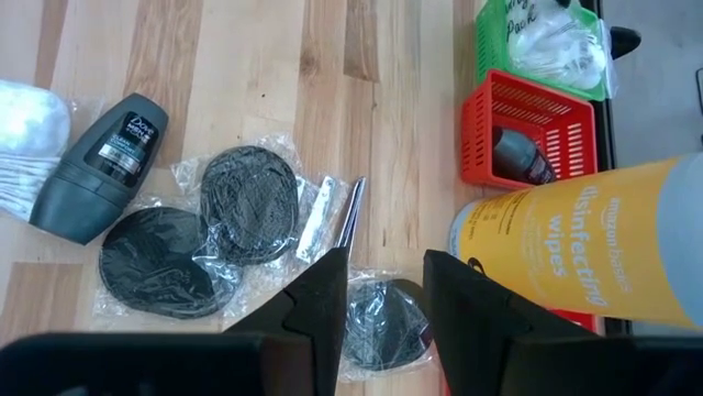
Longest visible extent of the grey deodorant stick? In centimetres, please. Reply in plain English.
I'd put the grey deodorant stick at 10.7 cm.
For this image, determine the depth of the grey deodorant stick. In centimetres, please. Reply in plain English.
It's about 22.1 cm away.
